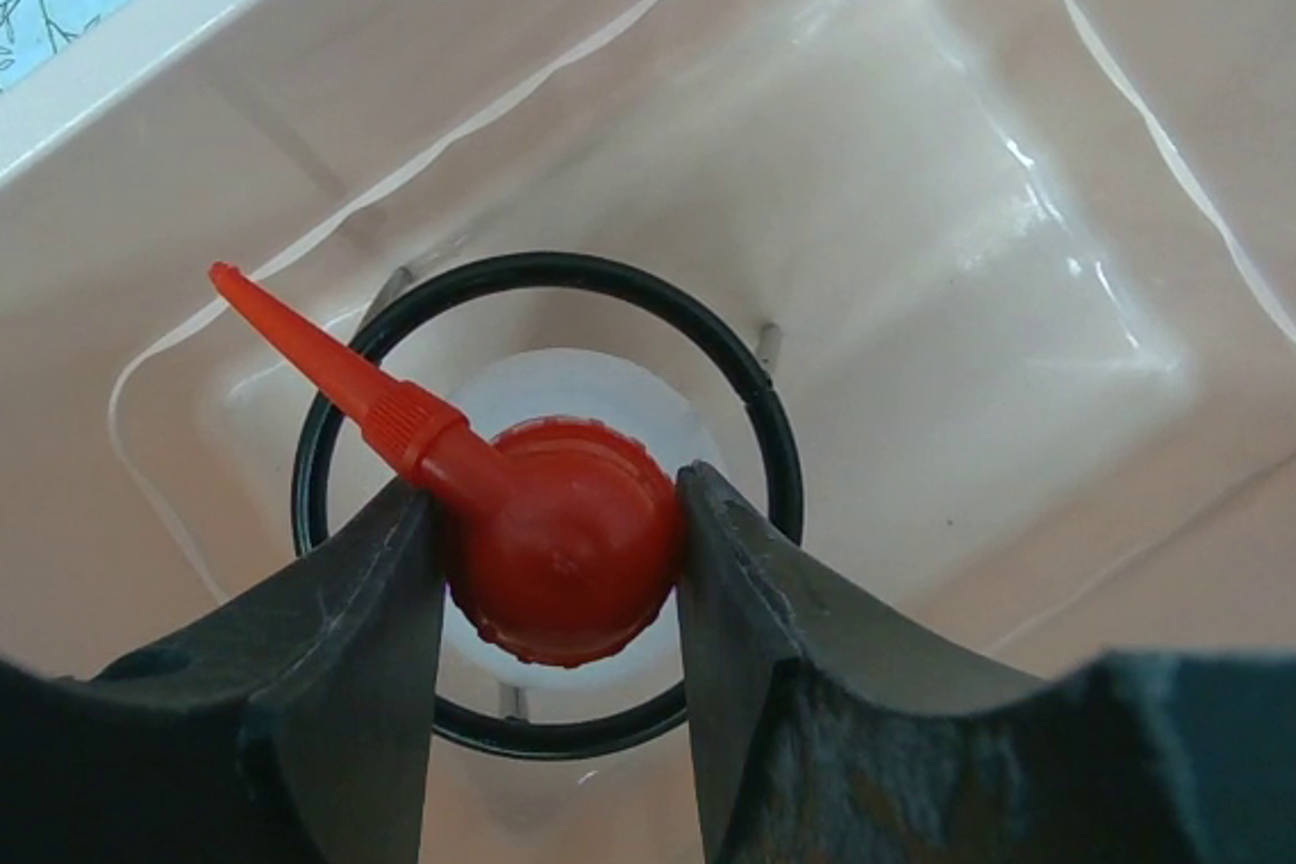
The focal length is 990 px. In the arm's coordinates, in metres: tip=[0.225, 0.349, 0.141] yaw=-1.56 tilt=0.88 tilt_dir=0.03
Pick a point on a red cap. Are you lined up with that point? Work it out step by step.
Red cap: at (562, 562)
Spot straight below the gripper: (563, 484)
Error right in the image ≈ 0.001 m
Error up in the image ≈ -0.007 m
Image right, in the arm's axes = (cos(yaw), sin(yaw)) = (cos(-1.56), sin(-1.56)) = (0.011, -1.000)
Image up, in the arm's axes = (-sin(yaw), cos(yaw)) = (1.000, 0.011)
Move = error right × image right + error up × image up = 0.001 × (0.011, -1.000) + (-0.007) × (1.000, 0.011) = (-0.007, -0.001) m
Goal = tip + move = (0.225, 0.349) + (-0.007, -0.001) = (0.218, 0.348) m
Length of the move = √((-0.007)² + (-0.001)²) = 0.007 m
Lined up (within 0.02 m)? 0.007 < 0.02, so yes
